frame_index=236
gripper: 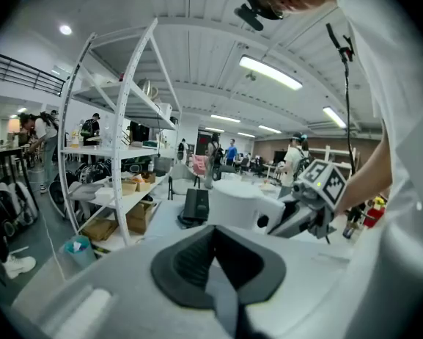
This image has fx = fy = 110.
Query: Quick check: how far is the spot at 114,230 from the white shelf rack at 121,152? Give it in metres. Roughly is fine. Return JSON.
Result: {"result_m": 1.0}
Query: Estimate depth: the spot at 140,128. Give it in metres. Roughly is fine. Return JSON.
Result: {"result_m": 2.0}
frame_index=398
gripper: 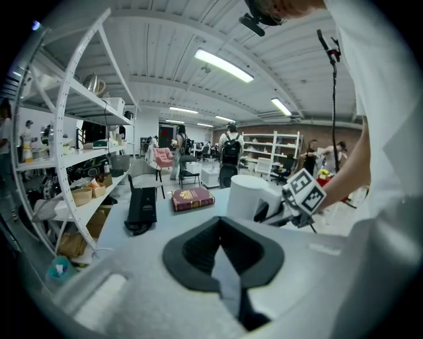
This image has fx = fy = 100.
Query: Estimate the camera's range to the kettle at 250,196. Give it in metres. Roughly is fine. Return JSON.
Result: {"result_m": 0.3}
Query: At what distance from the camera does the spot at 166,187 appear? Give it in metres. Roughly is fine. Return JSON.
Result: {"result_m": 2.2}
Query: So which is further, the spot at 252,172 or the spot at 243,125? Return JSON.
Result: {"result": "spot at 243,125"}
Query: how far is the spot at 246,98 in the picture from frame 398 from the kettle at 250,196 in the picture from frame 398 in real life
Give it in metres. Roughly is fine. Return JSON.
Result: {"result_m": 3.8}
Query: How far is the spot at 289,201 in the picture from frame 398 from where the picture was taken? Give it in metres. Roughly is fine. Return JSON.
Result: {"result_m": 0.2}
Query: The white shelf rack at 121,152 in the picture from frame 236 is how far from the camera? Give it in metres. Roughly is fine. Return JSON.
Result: {"result_m": 0.5}
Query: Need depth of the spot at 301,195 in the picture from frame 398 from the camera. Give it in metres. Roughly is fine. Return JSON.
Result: {"result_m": 0.2}
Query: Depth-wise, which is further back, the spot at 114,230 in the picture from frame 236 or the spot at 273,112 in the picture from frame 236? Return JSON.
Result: {"result": "spot at 273,112 in the picture from frame 236"}
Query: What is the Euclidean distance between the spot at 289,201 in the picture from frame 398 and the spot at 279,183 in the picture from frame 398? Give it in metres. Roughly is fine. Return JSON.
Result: {"result_m": 3.7}
